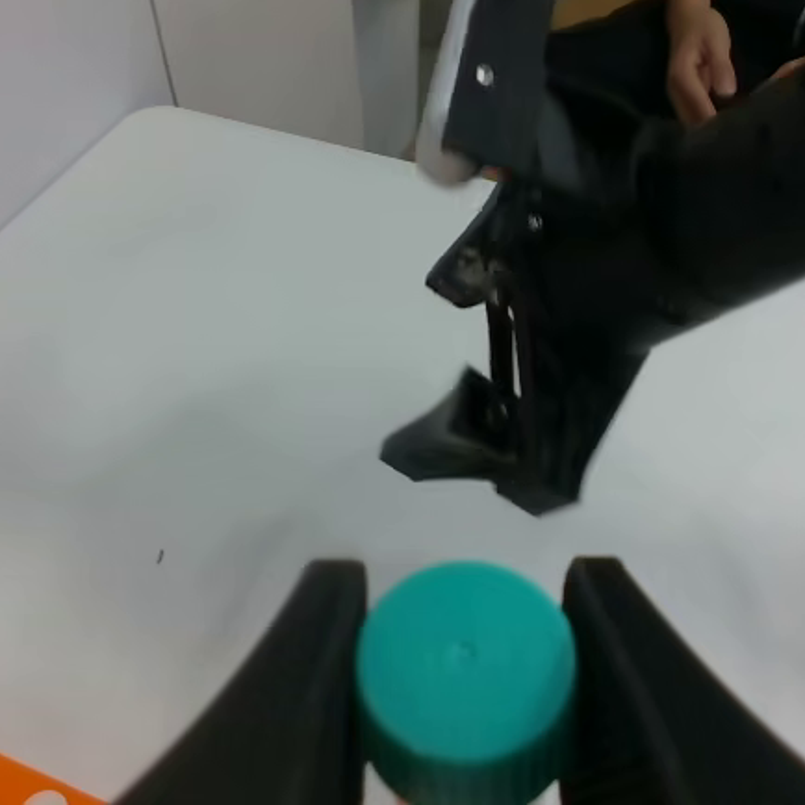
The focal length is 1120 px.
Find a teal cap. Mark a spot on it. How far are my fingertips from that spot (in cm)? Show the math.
Where the fingertips would meet: pixel (465, 640), depth ~ 12.4 cm
Teal cap: pixel (464, 672), depth ~ 9.7 cm
Ahead = object depth - fingertip depth = 9.7 - 12.4 = -2.7 cm
Right of the fingertips ~ -0.1 cm
Down from the fingertips ~ -0.4 cm
Total distance = sqrt(ahead**2 + right**2 + down**2) = sqrt((-2.7)**2 + (-0.1)**2 + (-0.4)**2) = 2.7 cm
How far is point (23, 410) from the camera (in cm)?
57.8
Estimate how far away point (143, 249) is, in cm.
67.3
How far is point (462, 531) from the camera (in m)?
0.527
